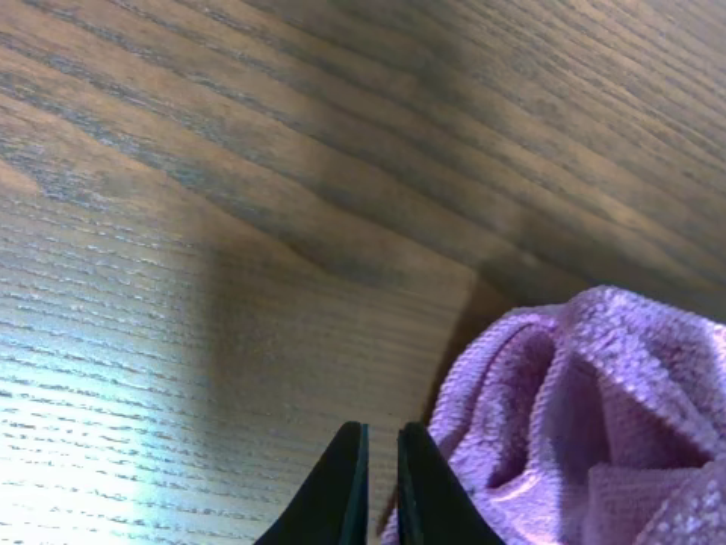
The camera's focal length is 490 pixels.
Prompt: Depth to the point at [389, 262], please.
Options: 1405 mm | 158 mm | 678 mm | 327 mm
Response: 158 mm

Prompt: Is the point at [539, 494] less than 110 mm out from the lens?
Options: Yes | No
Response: No

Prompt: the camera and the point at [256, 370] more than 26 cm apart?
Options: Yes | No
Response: No

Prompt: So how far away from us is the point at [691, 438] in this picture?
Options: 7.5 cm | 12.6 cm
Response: 12.6 cm

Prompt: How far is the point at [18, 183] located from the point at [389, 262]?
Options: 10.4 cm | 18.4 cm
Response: 10.4 cm

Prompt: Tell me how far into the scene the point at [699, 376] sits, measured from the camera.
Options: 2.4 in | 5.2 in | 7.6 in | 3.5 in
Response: 5.2 in

